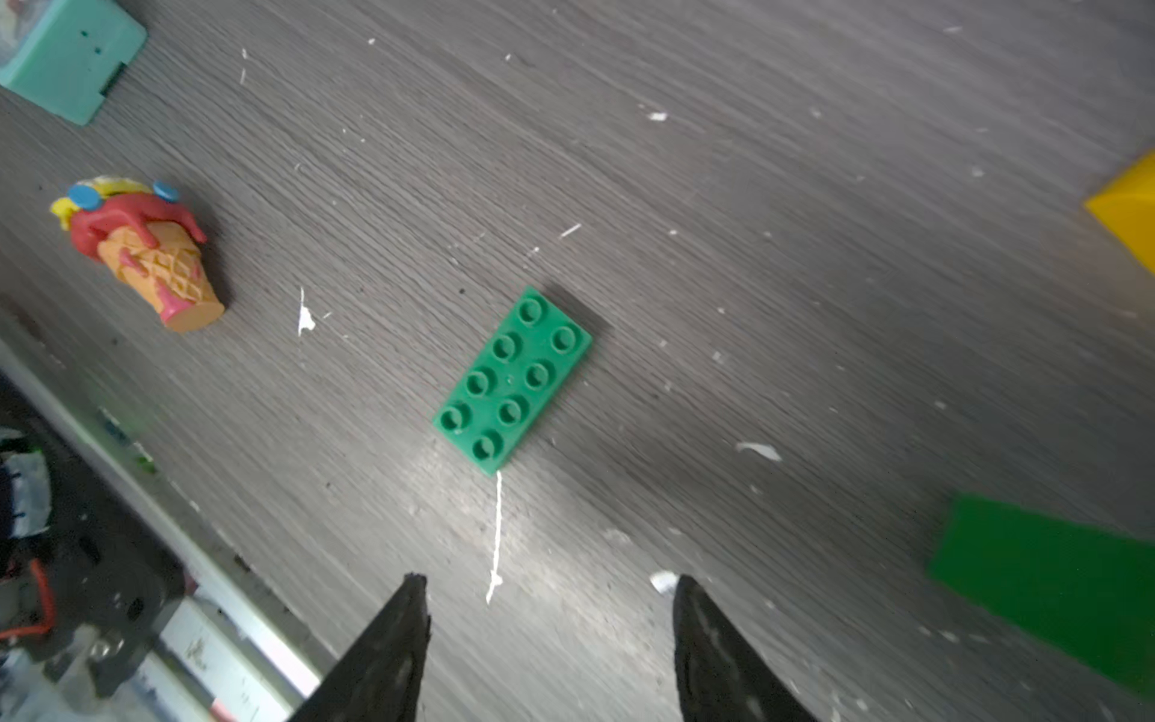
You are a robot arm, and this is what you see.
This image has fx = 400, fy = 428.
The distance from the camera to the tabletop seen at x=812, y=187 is 156 millimetres.
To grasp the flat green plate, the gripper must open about 31 millimetres.
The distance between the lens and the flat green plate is 150 millimetres.
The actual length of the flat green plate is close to 61 millimetres.
